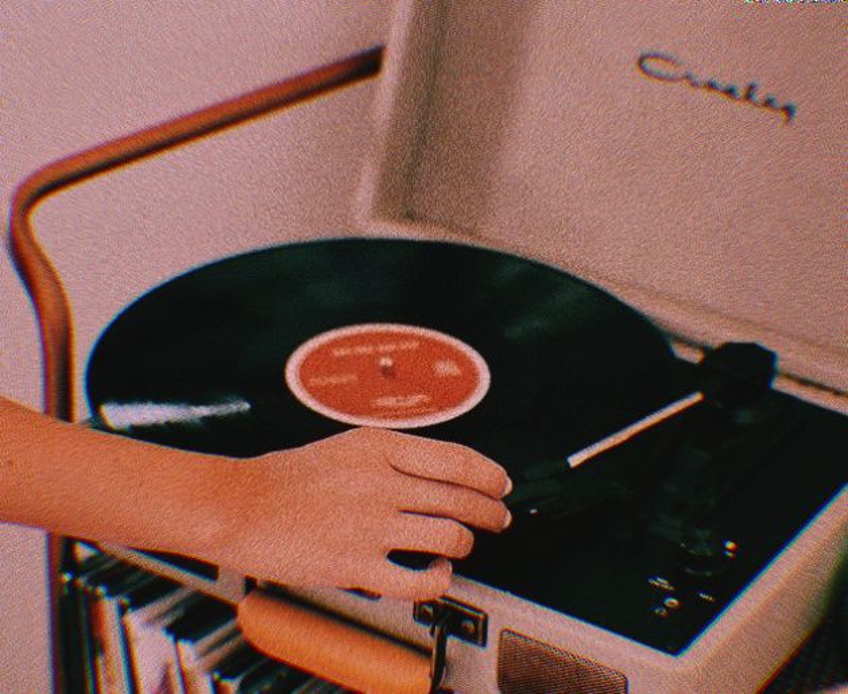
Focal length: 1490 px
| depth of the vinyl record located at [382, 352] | 30.3 inches. |
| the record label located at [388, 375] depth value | 29.6 inches. |
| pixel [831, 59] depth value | 29.6 inches. |
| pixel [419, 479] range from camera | 24.6 inches. |
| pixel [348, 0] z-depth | 36.6 inches. |
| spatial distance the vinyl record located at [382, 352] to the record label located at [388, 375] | 0.8 inches. |
